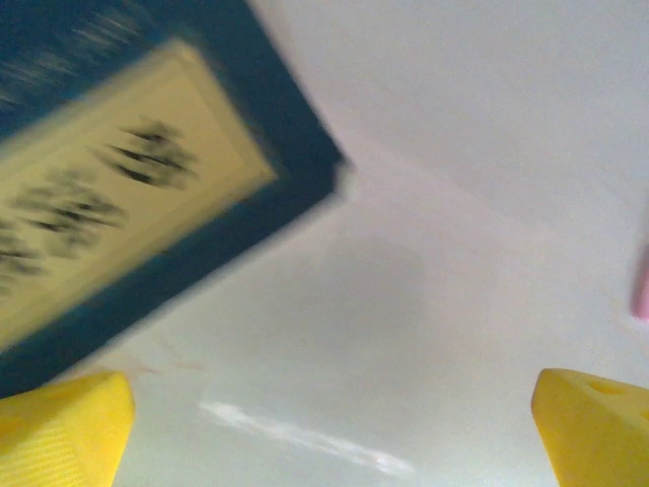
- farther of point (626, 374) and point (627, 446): point (626, 374)
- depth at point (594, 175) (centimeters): 12.1
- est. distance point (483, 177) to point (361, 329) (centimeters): 5.4
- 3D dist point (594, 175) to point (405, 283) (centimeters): 6.9
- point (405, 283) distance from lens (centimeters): 11.1
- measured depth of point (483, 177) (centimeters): 11.1
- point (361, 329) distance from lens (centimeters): 11.0
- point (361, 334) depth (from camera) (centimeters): 11.1
